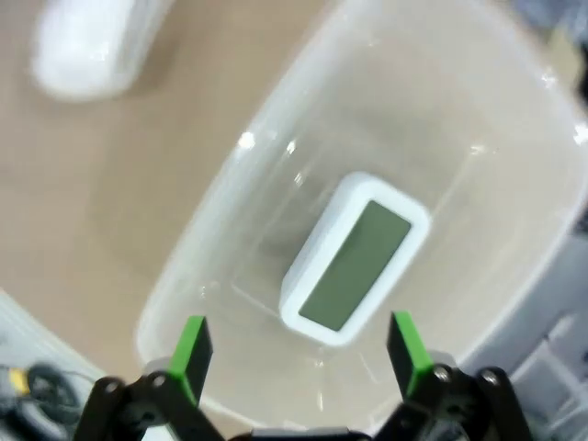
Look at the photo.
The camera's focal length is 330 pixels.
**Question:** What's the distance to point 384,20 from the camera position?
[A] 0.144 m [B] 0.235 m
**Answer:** [B]

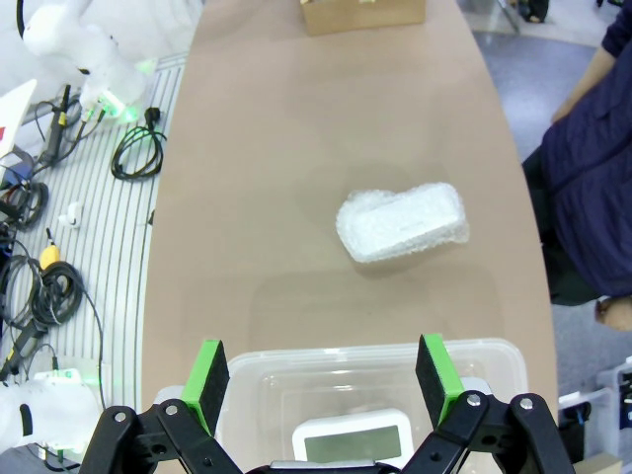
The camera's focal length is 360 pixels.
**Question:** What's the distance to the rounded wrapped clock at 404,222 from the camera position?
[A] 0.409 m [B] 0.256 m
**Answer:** [A]

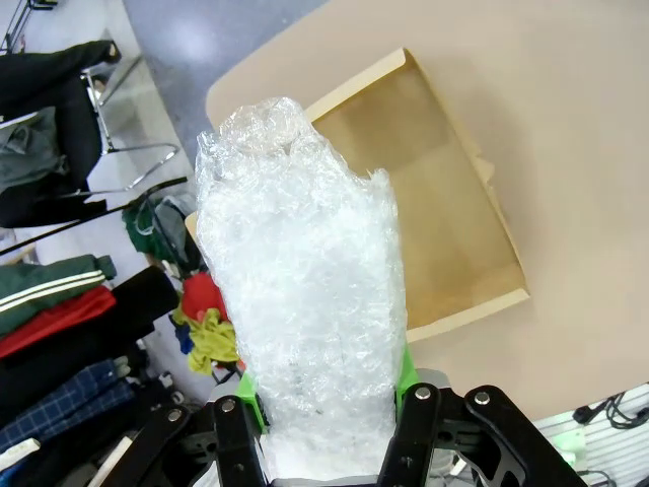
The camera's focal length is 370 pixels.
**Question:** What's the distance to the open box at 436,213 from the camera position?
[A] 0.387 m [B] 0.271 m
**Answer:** [A]

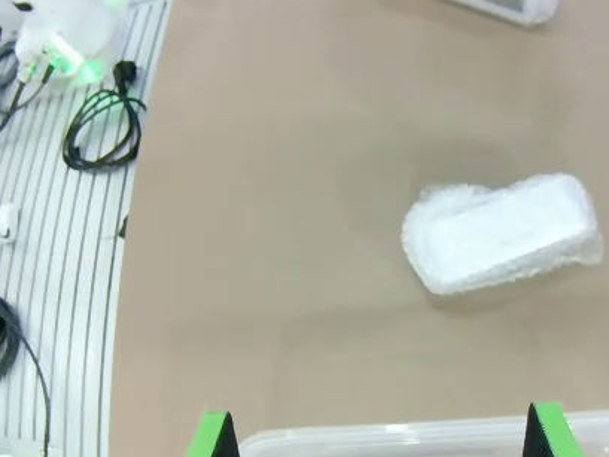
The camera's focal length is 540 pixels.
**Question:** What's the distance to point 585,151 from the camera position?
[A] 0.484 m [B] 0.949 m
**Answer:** [A]

